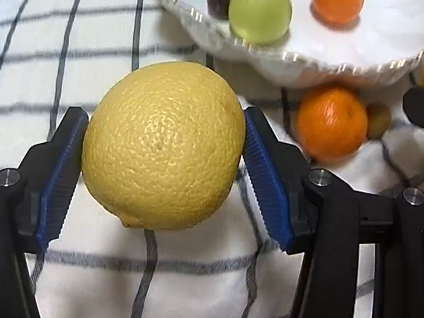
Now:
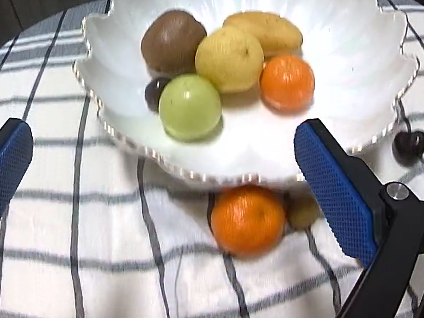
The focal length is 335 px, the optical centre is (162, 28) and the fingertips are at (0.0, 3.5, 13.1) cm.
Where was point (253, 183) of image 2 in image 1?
[345, 76]
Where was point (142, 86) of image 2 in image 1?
out of view
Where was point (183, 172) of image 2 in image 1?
[285, 56]
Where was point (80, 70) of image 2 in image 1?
out of view
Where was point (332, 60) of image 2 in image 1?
out of view
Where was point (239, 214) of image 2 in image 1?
[329, 112]
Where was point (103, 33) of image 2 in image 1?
out of view
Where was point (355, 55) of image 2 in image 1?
out of view
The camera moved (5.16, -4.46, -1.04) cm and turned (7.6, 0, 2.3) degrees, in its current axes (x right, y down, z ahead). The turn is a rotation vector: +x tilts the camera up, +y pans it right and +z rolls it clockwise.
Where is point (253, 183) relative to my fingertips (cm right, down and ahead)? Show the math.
Same point in image 1: (345, 76)
Lens distortion: too large to triangulate
Depth by eye ≈ 16.7 cm
Right of the camera ≈ 5.1 cm
Down from the camera ≈ 8.6 cm
Offset = (right, down, depth) - fingertips = (5.1, 8.6, 16.7) - (0.0, 3.5, 13.1) = (5.1, 5.1, 3.6) cm
Is that point where the fingertips would close? no
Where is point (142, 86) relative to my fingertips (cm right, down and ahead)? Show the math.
Same point in image 1: out of view, so can't triangulate
Depth by eye ≈ 30.3 cm
Right of the camera = (x - centre x) · depth / focal length = (142 - 162) · 30.3 / 335 = -1.8 cm
Down from the camera = (y - centre y) · depth / focal length = (86 - 28) · 30.3 / 335 = 5.2 cm
Offset = (right, down, depth) - fingertips = (-1.8, 5.2, 30.3) - (0.0, 3.5, 13.1) = (-1.8, 1.7, 17.2) cm
Is that point where the fingertips would close? no
